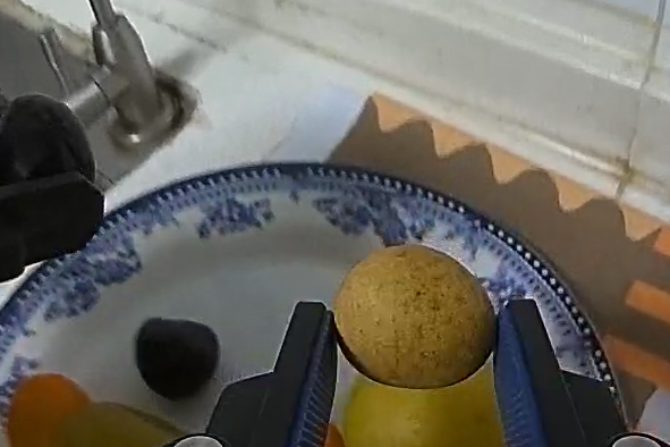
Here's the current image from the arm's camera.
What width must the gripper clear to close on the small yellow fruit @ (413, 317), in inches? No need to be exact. ~1 inch
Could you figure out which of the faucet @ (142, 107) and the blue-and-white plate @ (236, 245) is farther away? the faucet
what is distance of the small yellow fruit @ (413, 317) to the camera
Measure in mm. ~109 millimeters
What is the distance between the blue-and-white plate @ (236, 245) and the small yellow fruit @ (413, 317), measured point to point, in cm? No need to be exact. ~15 centimeters
